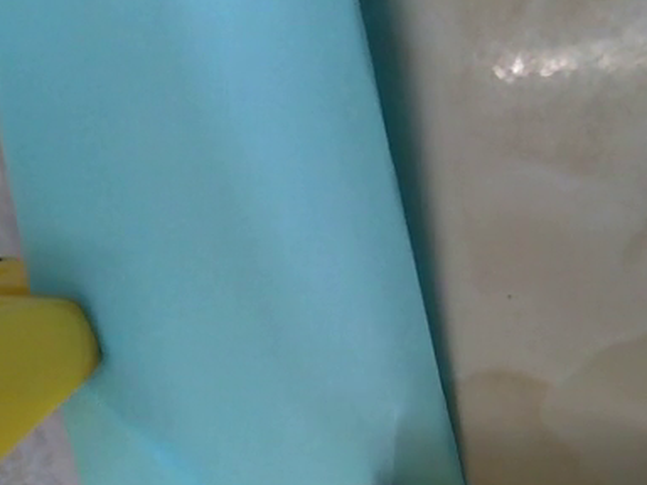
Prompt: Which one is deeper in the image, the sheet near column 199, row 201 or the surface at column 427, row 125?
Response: the sheet near column 199, row 201

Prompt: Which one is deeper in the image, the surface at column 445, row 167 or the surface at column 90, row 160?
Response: the surface at column 90, row 160

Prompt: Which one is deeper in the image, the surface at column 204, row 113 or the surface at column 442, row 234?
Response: the surface at column 204, row 113

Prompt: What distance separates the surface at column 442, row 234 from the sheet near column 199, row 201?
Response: around 4.3 centimetres

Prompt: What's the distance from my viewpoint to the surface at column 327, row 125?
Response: around 7.4 centimetres

